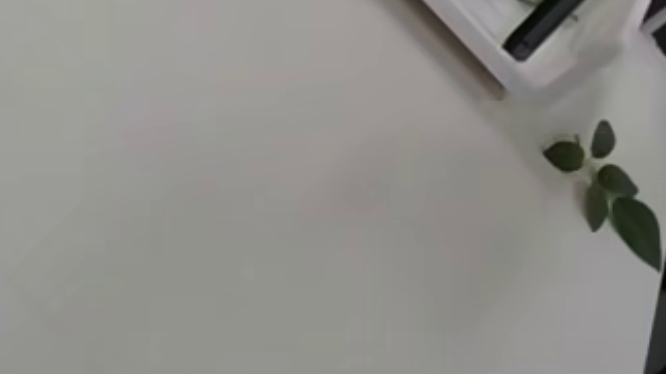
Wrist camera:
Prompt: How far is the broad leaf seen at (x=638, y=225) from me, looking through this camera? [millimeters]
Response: In this image, the depth of the broad leaf seen at (x=638, y=225) is roughly 755 millimeters.

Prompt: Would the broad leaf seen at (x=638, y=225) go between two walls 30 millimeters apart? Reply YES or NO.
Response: NO.

